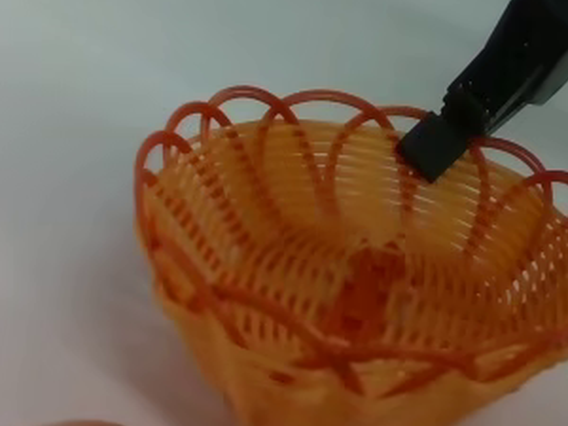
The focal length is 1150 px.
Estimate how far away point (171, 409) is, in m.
0.306
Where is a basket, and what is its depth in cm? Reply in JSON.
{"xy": [248, 353], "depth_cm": 27.4}
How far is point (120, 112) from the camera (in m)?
0.466
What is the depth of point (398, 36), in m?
0.642
